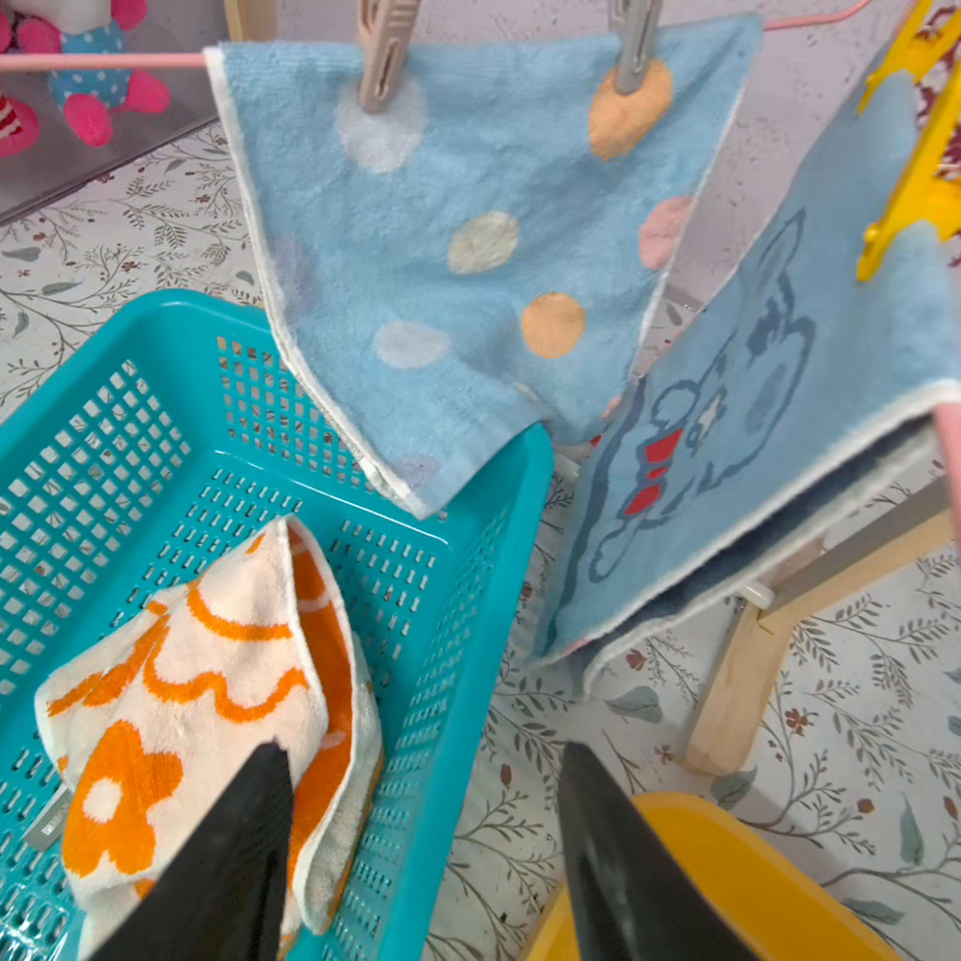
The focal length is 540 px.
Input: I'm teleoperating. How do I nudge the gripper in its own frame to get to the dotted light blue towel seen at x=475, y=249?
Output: right by 0.027 meters, then up by 0.056 meters, then forward by 0.265 meters
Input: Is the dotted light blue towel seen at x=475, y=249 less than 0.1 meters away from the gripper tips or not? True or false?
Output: false
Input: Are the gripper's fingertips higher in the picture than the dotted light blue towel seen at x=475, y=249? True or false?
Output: false
